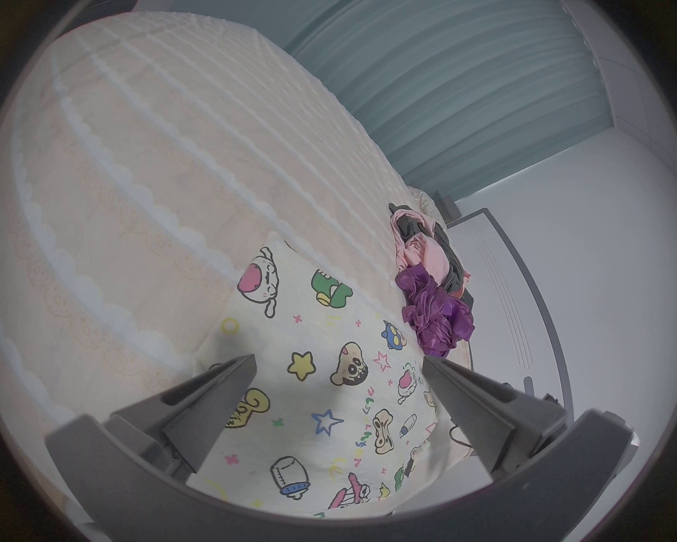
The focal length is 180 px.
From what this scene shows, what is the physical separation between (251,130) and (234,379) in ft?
0.968

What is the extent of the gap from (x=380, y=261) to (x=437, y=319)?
0.559 feet

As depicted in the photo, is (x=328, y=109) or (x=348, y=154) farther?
(x=328, y=109)

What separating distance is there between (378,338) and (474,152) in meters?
1.715

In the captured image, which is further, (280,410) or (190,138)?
(190,138)

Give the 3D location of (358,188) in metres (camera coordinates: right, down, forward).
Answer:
(0.051, -0.195, 0.410)

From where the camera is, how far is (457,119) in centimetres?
92.1

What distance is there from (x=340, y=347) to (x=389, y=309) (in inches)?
6.77

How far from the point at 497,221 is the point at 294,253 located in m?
1.511

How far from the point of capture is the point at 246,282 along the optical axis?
0.409 ft

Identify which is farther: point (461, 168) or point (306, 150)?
point (461, 168)

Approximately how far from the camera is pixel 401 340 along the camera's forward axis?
0.239m

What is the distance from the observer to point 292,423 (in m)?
0.096

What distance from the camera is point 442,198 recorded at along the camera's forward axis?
144.6cm

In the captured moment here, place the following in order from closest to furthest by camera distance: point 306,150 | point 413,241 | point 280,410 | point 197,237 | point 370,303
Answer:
point 280,410, point 197,237, point 370,303, point 306,150, point 413,241

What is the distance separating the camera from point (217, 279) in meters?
0.123

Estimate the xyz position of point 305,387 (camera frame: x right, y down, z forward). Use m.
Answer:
(-0.022, 0.082, 0.116)

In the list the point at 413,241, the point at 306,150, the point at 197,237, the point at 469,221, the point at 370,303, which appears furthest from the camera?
the point at 469,221

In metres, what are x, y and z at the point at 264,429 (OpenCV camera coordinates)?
(-0.042, 0.093, 0.082)

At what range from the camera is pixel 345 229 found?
0.292m

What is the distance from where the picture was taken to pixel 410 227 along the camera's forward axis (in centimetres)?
46.4

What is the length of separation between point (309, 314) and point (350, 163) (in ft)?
1.446

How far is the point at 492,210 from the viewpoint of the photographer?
3.614 ft
